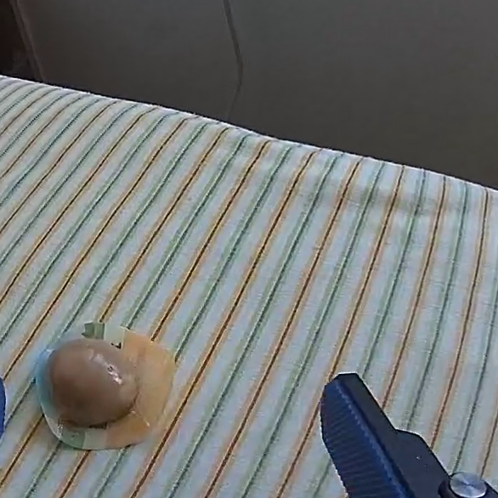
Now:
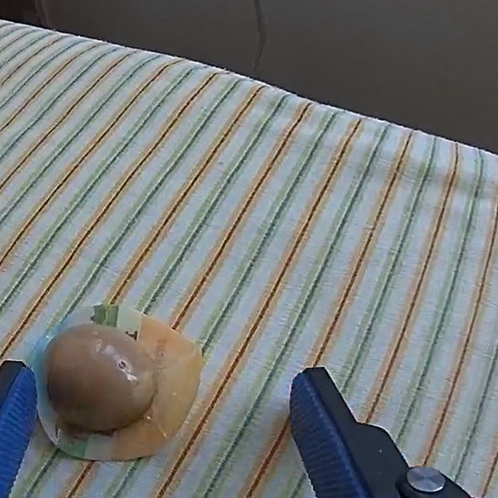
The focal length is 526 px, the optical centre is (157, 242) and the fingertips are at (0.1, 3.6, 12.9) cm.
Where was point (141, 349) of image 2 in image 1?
[125, 357]
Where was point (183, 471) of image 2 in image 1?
[163, 455]
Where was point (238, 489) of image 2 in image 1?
[209, 468]
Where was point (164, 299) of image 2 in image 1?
[144, 316]
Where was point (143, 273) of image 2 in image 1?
[126, 295]
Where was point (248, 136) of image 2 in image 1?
[213, 174]
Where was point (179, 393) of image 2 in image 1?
[157, 392]
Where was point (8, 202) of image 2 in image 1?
[10, 240]
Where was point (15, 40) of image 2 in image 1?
[9, 94]
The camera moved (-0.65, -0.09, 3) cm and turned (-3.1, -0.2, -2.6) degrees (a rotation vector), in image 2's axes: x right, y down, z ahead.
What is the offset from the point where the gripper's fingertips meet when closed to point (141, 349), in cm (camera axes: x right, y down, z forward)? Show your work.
Same point in image 1: (125, 357)
Lens distortion: small
Corrected for the turn = (125, 357) rotated by (3.1, 0.2, 2.6) degrees = (123, 326)
Disparity in y = 326 - 349 = -23 px
Pixels from centre = 326 - 242 = 84 px
Depth = (focal length * move down - pixels from centre * move ahead) / disparity = (526 * (-0.09) - 84 * 3) / (-23) = (-47.34 - 252) / (-23) = -299.34 / (-23) = 13.0 cm
Right of the camera = (x - centre x) * depth / focal length = (141 - 157) * 13.0 / 526 = -0.4 cm
Down from the camera = (y - centre y) * depth / focal length = (349 - 242) * 13.0 / 526 = 2.6 cm
Offset = (right, down, depth) - fingertips = (-0.4, 2.6, 13.0) - (0.1, 3.6, 12.9) = (-0.5, -1.0, 0.1) cm
Between the fingers? yes
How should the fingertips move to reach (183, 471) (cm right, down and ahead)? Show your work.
Same point in image 1: (163, 455)
Lens distortion: large, but it mostly cancels out here
Corrected for the turn = (163, 455) rotated by (3.1, 0.2, 2.6) degrees = (156, 423)
Disparity in y = 423 - 471 = -48 px
Pixels from centre = 423 - 242 = 181 px
Depth = (focal length * move down - pixels from centre * move ahead) / disparity = (526 * (-0.09) - 181 * 3) / (-48) = (-47.34 - 543) / (-48) = -590.34 / (-48) = 12.3 cm
Right of the camera ~ 0.6 cm
Down from the camera ~ 5.8 cm
Offset = (right, down, depth) - fingertips = (0.6, 5.8, 12.3) - (0.1, 3.6, 12.9) = (0.5, 2.2, -0.6) cm
Between the fingers? no
